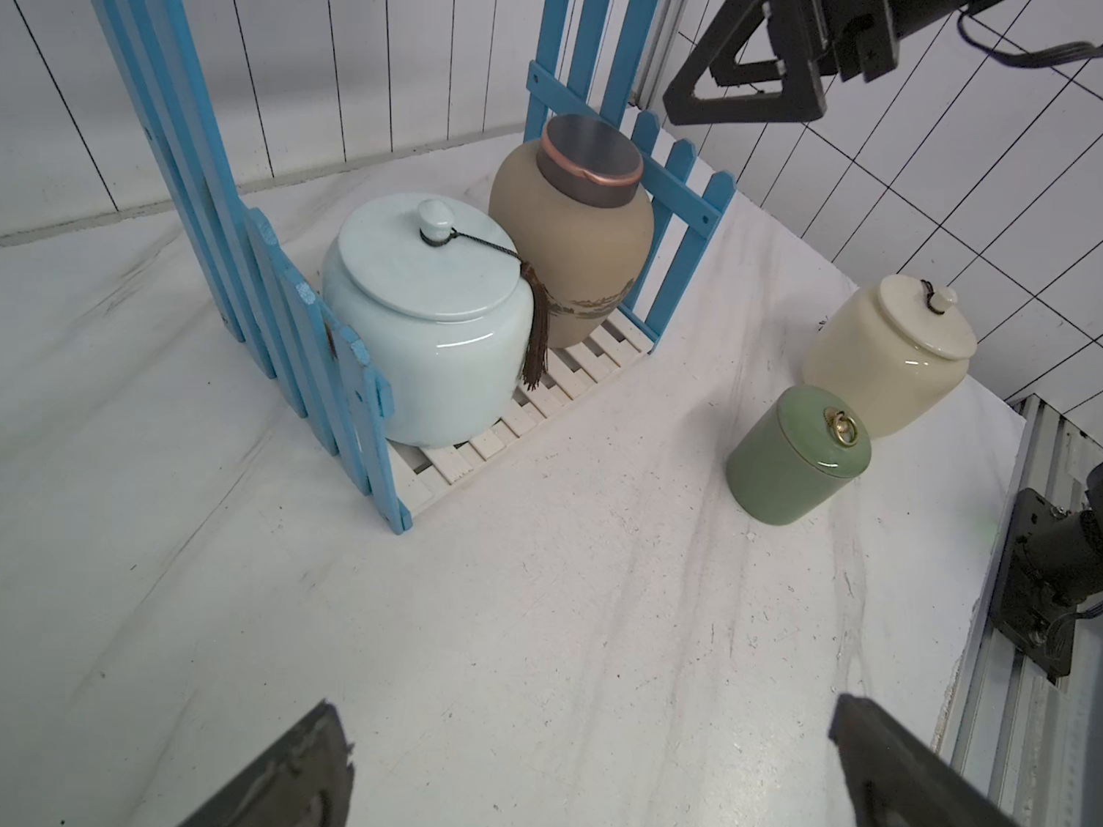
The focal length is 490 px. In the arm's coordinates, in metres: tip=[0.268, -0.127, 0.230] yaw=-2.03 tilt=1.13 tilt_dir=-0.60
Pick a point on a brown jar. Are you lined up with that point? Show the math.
Brown jar: at (569, 203)
Where the gripper would land if lowered vertically: (467, 791)
Offset right in the image ~ 0.013 m
Offset up in the image ~ 0.293 m
Image right, in the arm's axes = (cos(yaw), sin(yaw)) = (cos(-2.03), sin(-2.03)) = (-0.443, -0.896)
Image up, in the arm's axes = (-sin(yaw), cos(yaw)) = (0.896, -0.443)
Move = offset right * image right + offset up * image up = 0.013 * (-0.443, -0.896) + 0.293 * (0.896, -0.443) = (0.257, -0.141) m
Goal = tip + move = (0.268, -0.127) + (0.257, -0.141) = (0.525, -0.268) m
Length of the move = sqrt(0.257**2 + (-0.141)**2) = 0.293 m
Lined up (within 0.02 m)? 0.293 >= 0.02, so no
